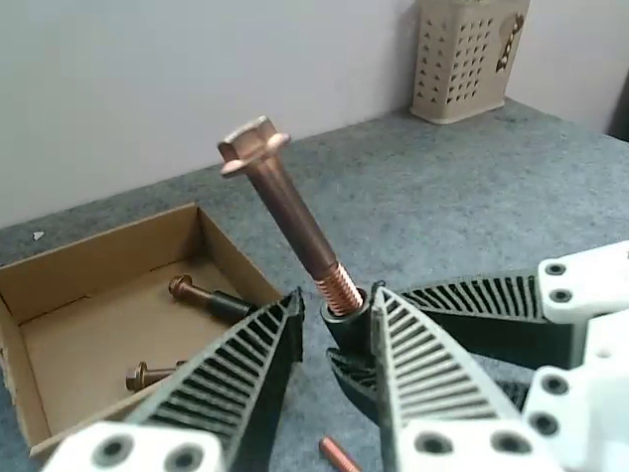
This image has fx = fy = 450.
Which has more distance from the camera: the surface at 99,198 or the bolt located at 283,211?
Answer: The surface at 99,198.
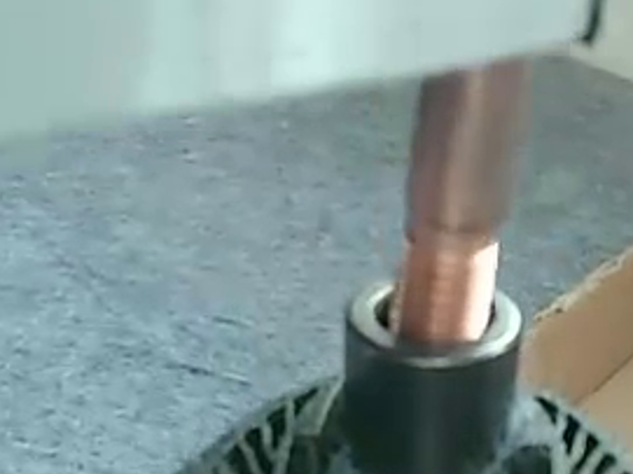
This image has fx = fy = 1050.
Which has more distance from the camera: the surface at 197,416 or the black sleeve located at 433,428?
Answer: The surface at 197,416.
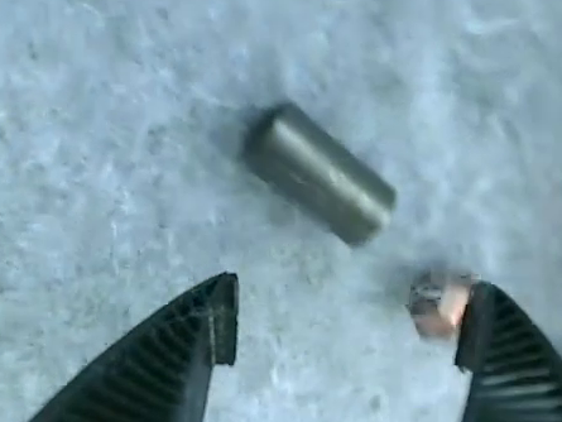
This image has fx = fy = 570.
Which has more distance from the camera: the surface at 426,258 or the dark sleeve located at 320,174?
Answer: The surface at 426,258.
